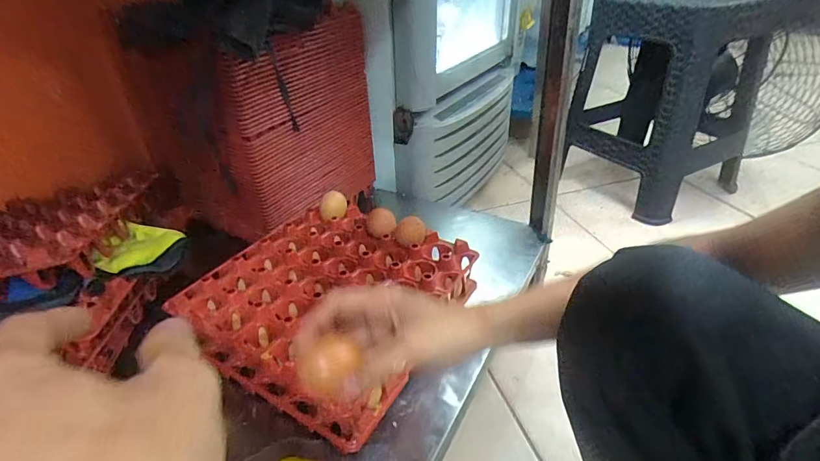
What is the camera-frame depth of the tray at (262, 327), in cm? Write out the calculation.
Edge pixels: (462, 240), (321, 437)
Real size parallel to the image plane ≈ 31.5 cm
Size in the image = √((462 − 321)² + (437 − 240)²) = 242 px
Focal length ≈ 430 px
Depth = focal length × real size ÷ size in the image = 430 × 31.5 ÷ 242 = 56.0 cm
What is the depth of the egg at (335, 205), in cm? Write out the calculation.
Edge pixels: (333, 190), (333, 219)
Real size parallel to the image plane ≈ 4.5 cm
Size in the image = 219 − 190 = 29 px
Depth = focal length × real size ÷ size in the image = 430 × 4.5 ÷ 29 = 66.7 cm
